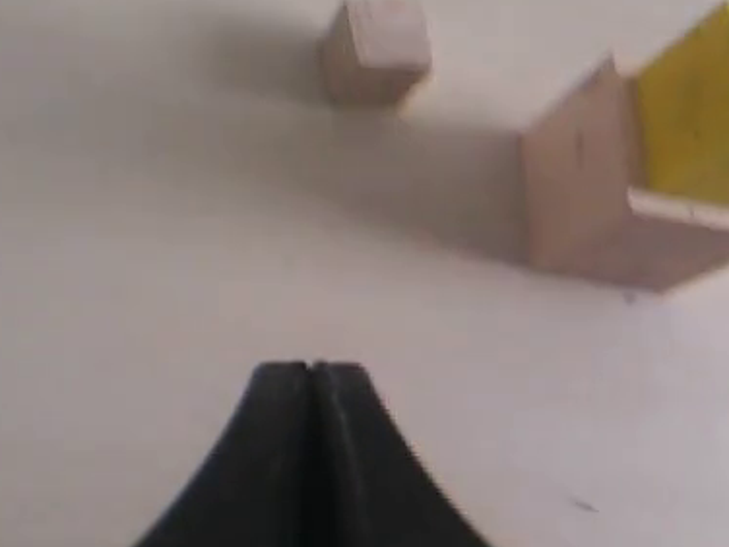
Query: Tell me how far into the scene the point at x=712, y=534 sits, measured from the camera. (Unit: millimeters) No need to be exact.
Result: 450 millimetres
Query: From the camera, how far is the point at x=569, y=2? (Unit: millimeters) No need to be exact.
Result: 540 millimetres
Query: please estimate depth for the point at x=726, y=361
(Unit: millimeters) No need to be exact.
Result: 488 millimetres
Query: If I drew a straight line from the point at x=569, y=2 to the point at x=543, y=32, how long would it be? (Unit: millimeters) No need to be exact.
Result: 31 millimetres
